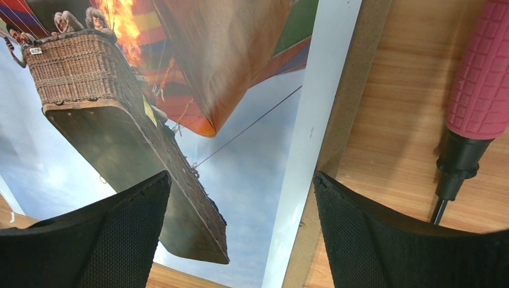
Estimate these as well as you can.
Gripper needs to go left or right to reach the pink handle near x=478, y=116?
Answer:
right
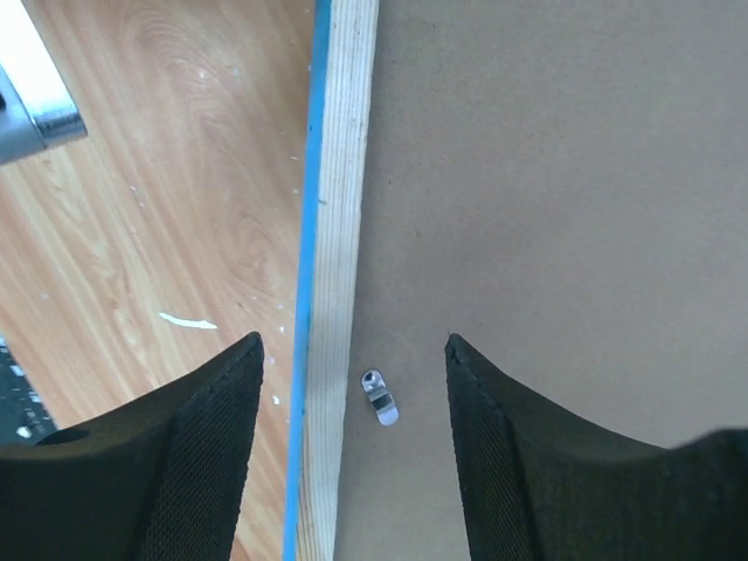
Gripper needs to go left or right to reach the plain brown backing board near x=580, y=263?
Answer:
right
